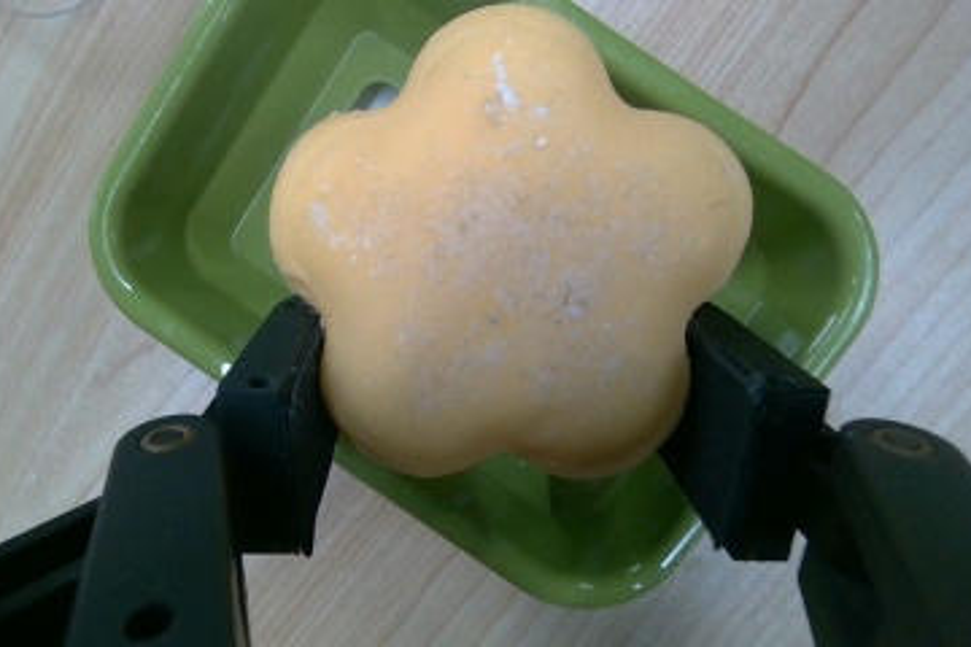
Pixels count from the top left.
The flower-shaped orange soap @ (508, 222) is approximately 5.5 cm in width.
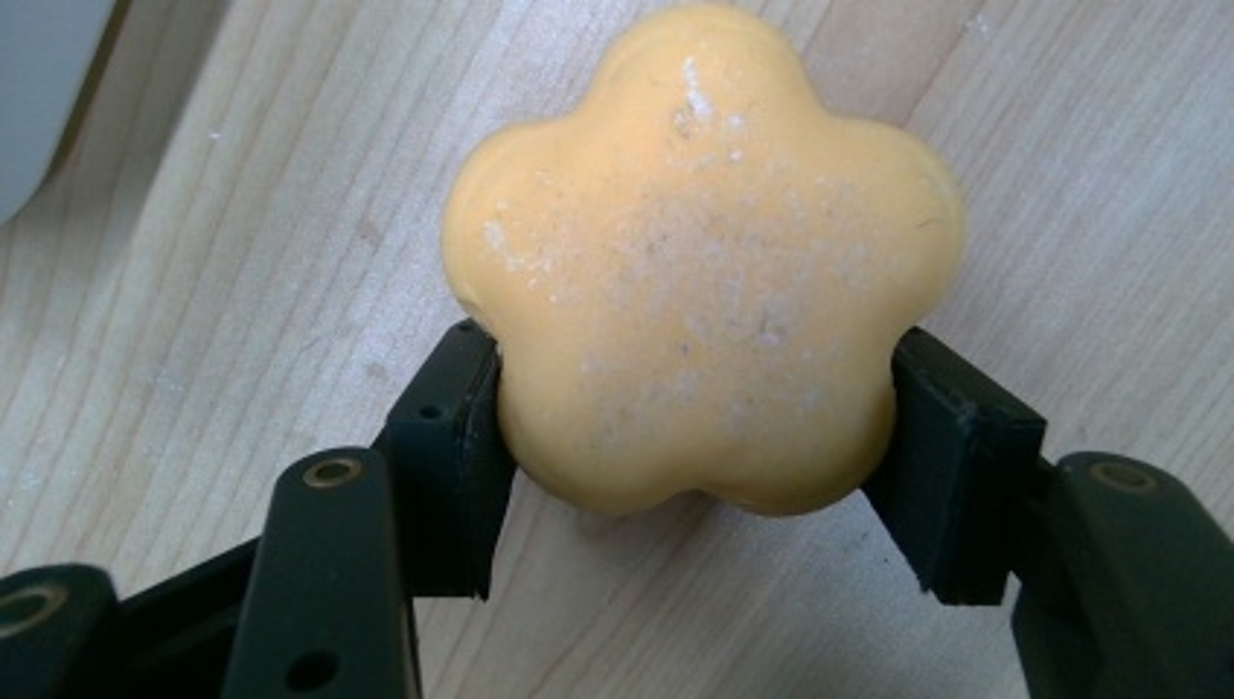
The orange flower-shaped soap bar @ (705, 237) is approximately 5.5 cm in width.
